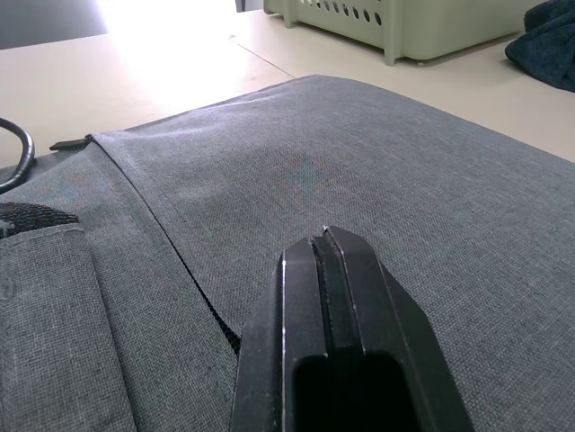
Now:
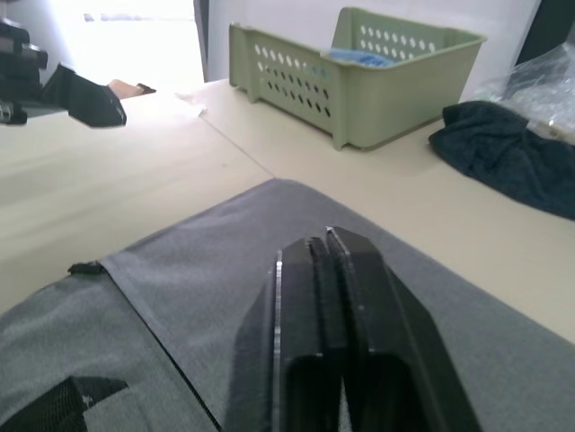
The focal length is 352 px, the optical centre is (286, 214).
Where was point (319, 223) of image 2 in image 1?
[366, 120]
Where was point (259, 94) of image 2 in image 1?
[296, 17]
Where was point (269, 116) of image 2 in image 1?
[307, 37]
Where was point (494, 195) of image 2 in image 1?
out of view
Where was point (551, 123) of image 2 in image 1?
out of view
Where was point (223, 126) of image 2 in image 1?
[254, 46]
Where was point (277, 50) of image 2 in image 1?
out of view
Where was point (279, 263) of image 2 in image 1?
on the gripper
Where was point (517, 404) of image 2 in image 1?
out of view
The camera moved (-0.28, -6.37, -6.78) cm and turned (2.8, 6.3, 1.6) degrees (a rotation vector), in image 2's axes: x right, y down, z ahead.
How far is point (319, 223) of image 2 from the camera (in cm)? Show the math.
In image 1: (366, 120)
Lens distortion: small
Without the rotation = (366, 120) rotated by (-2.8, -6.3, -1.6) degrees = (323, 138)
Shift in y = 138 − 223 = -85 px
Pixels from centre = 138 − 214 = -76 px
Depth = (focal length × move down − pixels from centre × move ahead) ÷ shift = (352 × (-6.37) − (-76) × (-6.78)) ÷ (-85) = (-2242.24 − 515.28) ÷ (-85) = -2757.52 ÷ (-85) = 32.4 cm
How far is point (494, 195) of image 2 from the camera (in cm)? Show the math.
In image 1: out of view, so can't triangulate
Depth by eye ≈ 40.6 cm
